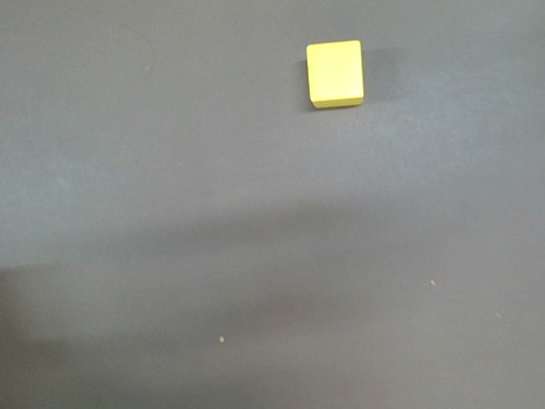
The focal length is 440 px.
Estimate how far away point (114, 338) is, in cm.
51.4
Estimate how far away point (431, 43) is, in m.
0.436
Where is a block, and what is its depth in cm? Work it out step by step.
Location: (335, 72)
Endpoints: (308, 77), (362, 72)
Size in the image = √((362 − 308)² + (77 − 72)²) = 54 px
True size ≈ 5.0 cm
Depth = focal length × true size ÷ size in the image = 440 × 5.0 ÷ 54 = 40.7 cm
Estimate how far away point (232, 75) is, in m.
0.450
